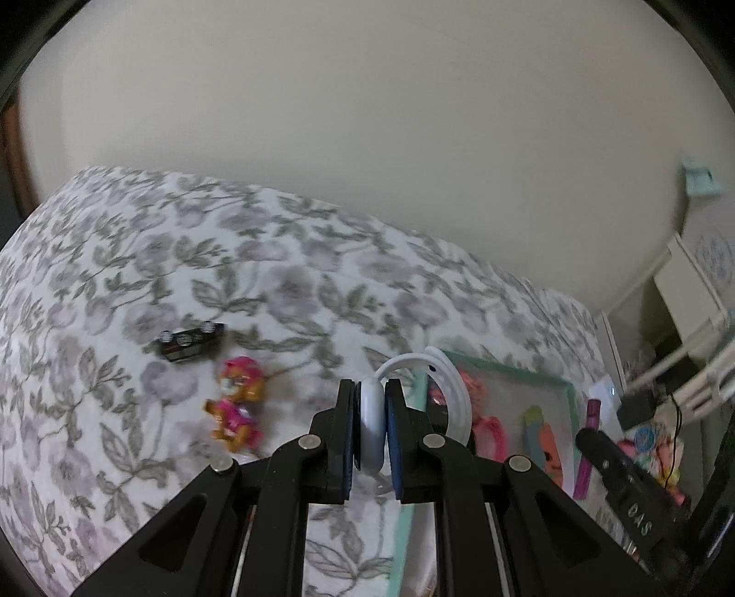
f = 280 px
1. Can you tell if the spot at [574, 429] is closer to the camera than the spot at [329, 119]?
yep
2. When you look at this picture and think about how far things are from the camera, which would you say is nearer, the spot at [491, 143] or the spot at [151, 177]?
the spot at [491, 143]
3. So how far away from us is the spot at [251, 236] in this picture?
343 millimeters
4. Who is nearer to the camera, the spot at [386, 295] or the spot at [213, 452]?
the spot at [213, 452]
